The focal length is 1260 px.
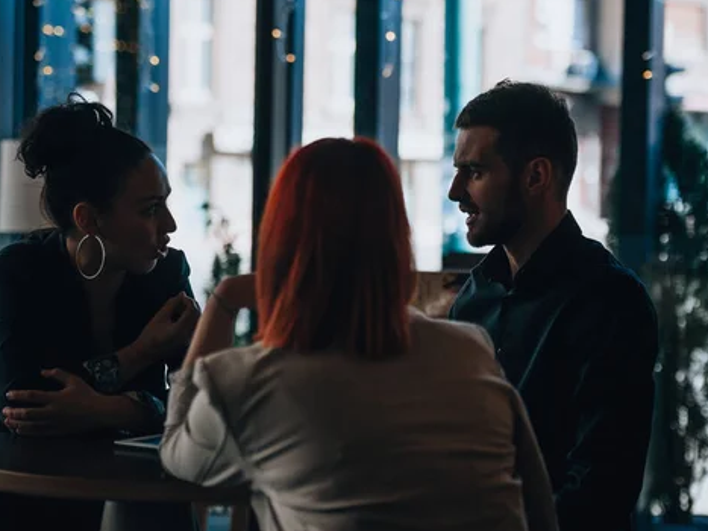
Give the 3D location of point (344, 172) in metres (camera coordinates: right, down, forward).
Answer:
(-0.01, -0.12, 1.57)

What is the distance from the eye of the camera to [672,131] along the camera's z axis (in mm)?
4098

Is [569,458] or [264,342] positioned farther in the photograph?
[569,458]

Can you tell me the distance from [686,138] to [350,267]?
109 inches

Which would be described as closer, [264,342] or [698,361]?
[264,342]

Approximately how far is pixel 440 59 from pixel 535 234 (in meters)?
2.25

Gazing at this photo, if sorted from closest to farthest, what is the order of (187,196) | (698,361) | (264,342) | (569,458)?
(264,342) → (569,458) → (698,361) → (187,196)

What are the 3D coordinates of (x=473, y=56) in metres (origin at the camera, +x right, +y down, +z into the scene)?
(0.42, -0.73, 4.41)

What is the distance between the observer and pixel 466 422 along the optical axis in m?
1.57

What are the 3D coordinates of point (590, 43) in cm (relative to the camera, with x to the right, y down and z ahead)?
(79, -75, 423)

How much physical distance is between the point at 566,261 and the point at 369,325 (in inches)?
30.3

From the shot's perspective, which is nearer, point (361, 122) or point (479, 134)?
point (479, 134)

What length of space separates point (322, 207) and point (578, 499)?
2.43 ft

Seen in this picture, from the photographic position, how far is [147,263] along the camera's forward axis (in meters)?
2.45

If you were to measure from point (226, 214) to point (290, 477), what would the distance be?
3288 mm

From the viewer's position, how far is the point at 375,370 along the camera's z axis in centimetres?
154

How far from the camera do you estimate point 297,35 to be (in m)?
4.63

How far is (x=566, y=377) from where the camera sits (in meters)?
2.13

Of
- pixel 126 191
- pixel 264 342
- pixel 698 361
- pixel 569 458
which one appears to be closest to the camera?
pixel 264 342

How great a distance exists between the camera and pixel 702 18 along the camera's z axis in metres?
4.08

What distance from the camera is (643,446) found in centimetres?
205

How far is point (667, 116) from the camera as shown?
13.5 ft

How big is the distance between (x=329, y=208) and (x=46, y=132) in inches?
40.4
